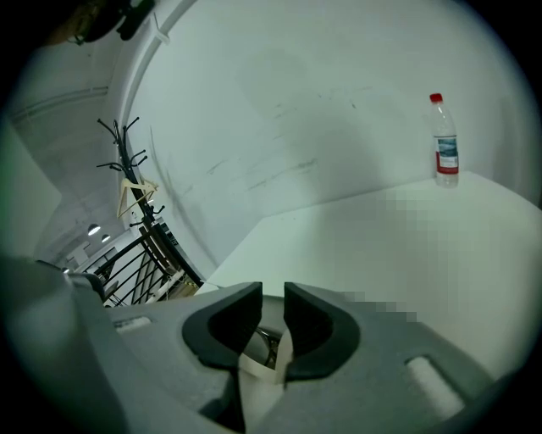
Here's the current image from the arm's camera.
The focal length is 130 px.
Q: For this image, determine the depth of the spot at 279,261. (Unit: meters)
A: 0.274
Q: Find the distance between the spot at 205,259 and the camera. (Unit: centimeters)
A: 104.8
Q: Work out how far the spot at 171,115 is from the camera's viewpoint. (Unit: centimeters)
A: 50.2
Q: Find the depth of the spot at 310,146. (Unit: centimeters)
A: 36.5
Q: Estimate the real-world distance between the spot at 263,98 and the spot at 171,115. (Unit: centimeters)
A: 59.2
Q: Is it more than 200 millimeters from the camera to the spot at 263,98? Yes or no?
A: yes
